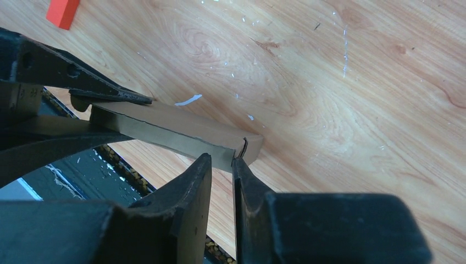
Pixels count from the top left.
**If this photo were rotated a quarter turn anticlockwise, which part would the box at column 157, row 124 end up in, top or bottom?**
bottom

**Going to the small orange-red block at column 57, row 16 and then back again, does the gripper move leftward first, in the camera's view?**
yes

